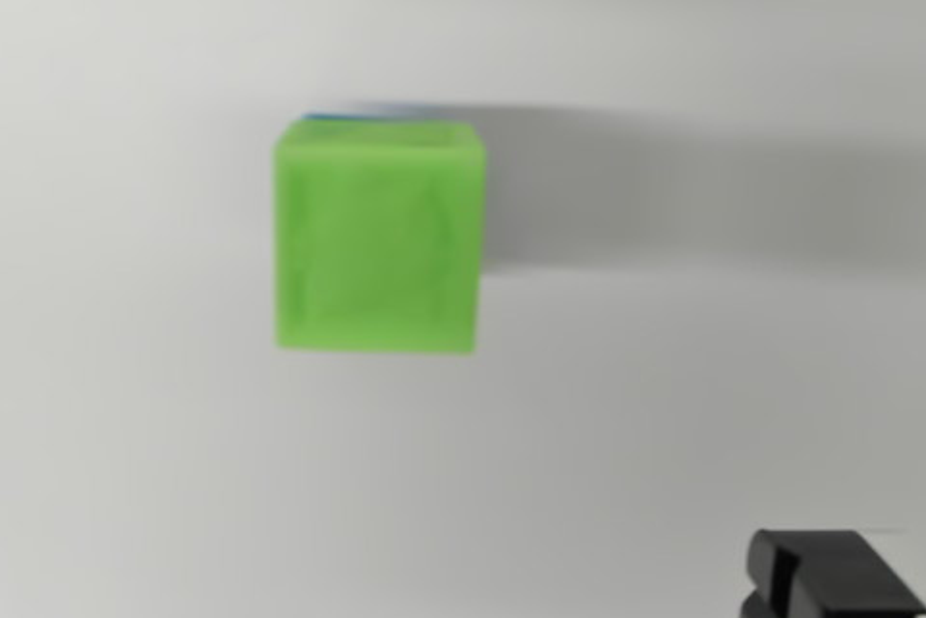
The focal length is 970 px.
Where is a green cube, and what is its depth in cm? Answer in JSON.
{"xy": [377, 194], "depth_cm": 24.4}
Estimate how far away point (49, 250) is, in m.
0.357
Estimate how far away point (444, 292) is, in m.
0.252
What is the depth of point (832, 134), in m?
0.345
